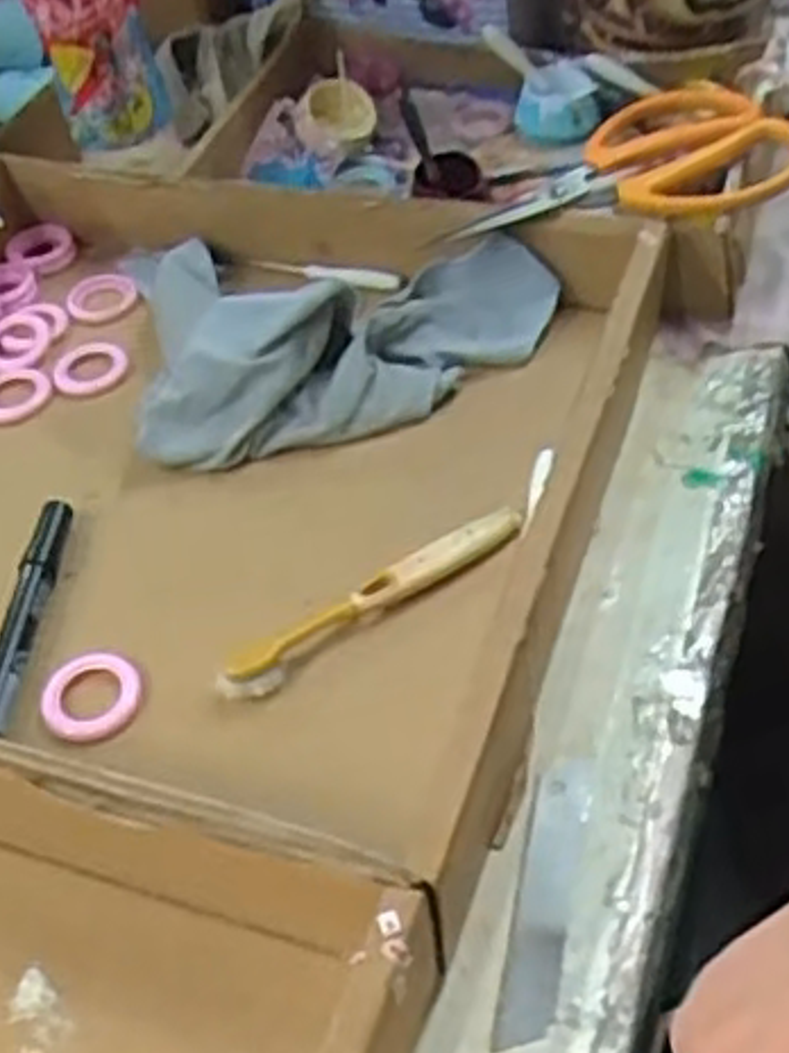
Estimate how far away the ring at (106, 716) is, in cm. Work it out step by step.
Opposite edges: (39, 699), (143, 699)
Actual span across the line of sight ≈ 3.9 cm
Span in the image = 143 − 39 = 104 px
Focal length ≈ 1300 px
Depth = focal length × actual span ÷ span in the image = 1300 × 3.9 ÷ 104 = 48.8 cm
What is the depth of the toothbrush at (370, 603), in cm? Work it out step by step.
Opposite edges: (224, 694), (519, 511)
Actual span across the line of sight ≈ 13.5 cm
Span in the image = √((519 − 224)² + (694 − 511)²) = 347 px
Depth = focal length × actual span ÷ span in the image = 1300 × 13.5 ÷ 347 = 50.6 cm
